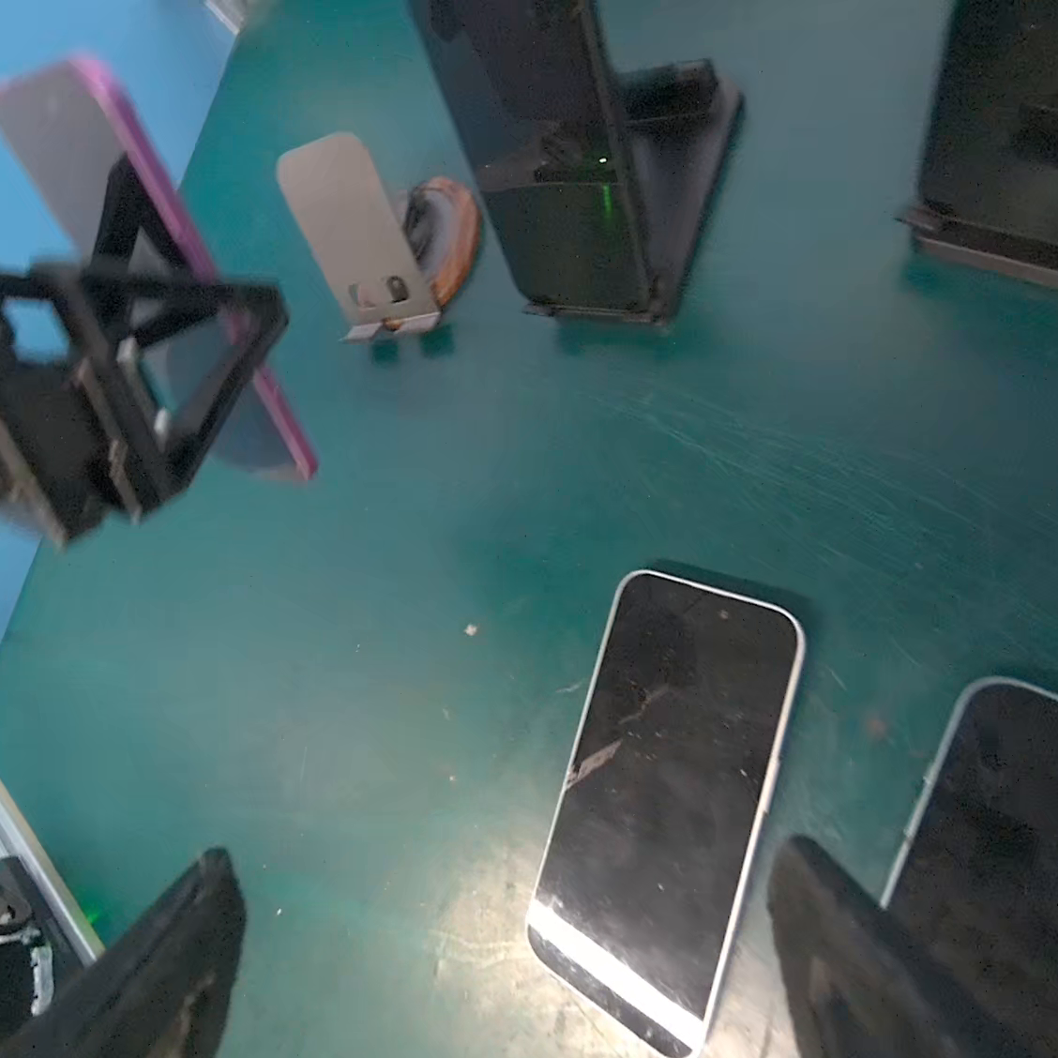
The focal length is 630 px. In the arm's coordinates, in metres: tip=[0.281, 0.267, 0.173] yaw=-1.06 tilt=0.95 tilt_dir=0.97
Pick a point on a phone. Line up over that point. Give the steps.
Phone: at (697, 670)
Going straight down, the gripper lands at: (727, 845)
Gap right in the image ~ -0.004 m
Gap up in the image ~ 0.057 m
Image right, in the arm's axes = (cos(yaw), sin(yaw)) = (cos(-1.06), sin(-1.06)) = (0.489, -0.872)
Image up, in the arm's axes = (-sin(yaw), cos(yaw)) = (0.872, 0.489)
Move = gap right * image right + gap up * image up = -0.004 * (0.489, -0.872) + 0.057 * (0.872, 0.489) = (0.048, 0.031) m
Goal = tip + move = (0.281, 0.267) + (0.048, 0.031) = (0.329, 0.298) m
Distance to move = sqrt(0.048**2 + 0.031**2) = 0.057 m
Already lined up (within 0.02 m)? 0.057 >= 0.02, so no
